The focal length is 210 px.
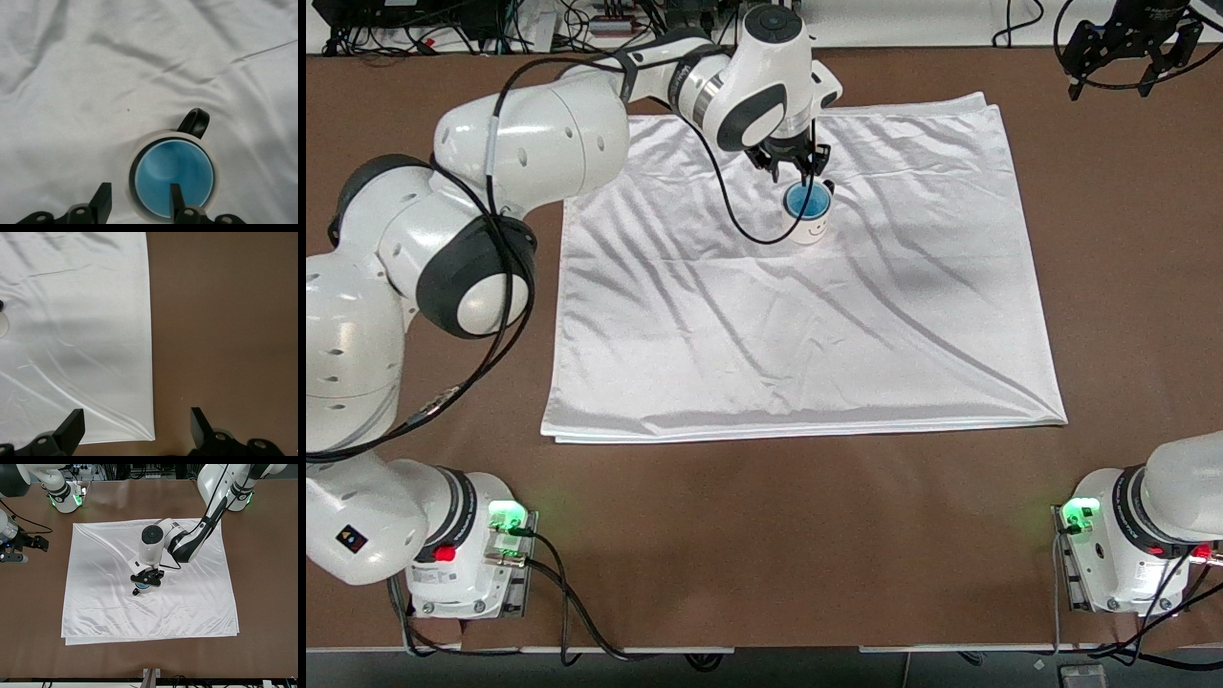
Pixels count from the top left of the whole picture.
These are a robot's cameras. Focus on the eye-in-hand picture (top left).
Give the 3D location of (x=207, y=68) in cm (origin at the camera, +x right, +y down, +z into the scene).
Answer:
(7.9, -6.0, 28.5)

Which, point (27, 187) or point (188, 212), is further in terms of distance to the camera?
point (27, 187)

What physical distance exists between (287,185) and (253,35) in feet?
0.706

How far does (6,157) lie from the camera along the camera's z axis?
0.280m

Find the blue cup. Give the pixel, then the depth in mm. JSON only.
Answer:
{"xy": [173, 173], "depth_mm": 261}

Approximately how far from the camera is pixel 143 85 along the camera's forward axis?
283 mm

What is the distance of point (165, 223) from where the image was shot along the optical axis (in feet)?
0.643

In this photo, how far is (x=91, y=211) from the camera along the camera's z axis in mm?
116

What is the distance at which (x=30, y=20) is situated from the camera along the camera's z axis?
281 mm

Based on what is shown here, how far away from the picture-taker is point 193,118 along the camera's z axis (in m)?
0.229

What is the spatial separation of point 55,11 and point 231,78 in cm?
25.1

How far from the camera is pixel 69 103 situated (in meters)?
0.281

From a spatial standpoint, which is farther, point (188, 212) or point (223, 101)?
point (223, 101)

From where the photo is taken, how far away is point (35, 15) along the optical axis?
0.921 feet

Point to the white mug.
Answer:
(157, 134)

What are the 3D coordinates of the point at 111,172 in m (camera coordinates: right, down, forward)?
(-0.051, 0.081, 0.282)

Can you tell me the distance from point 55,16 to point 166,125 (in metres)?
0.206

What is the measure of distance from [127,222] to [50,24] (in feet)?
0.937
